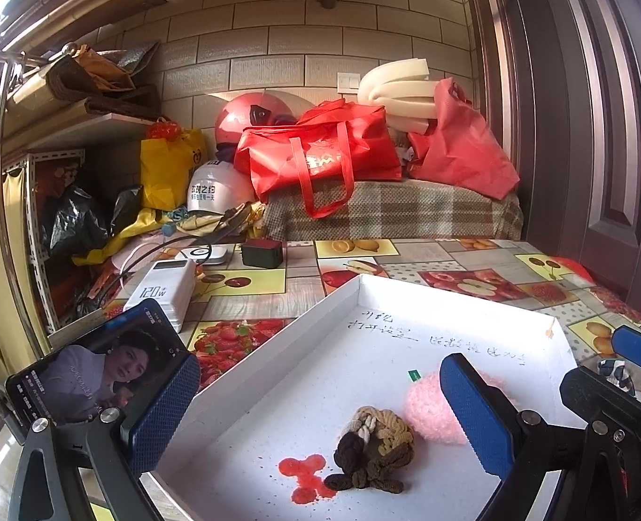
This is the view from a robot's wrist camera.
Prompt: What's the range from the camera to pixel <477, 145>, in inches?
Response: 25.5 in.

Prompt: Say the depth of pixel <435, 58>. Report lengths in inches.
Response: 34.4 in.

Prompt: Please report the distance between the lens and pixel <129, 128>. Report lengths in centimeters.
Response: 65.7 cm.

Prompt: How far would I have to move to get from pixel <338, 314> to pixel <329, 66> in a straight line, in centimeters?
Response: 95.6 cm.

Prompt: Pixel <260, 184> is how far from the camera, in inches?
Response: 26.8 in.

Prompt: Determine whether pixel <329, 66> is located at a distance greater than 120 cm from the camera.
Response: No.

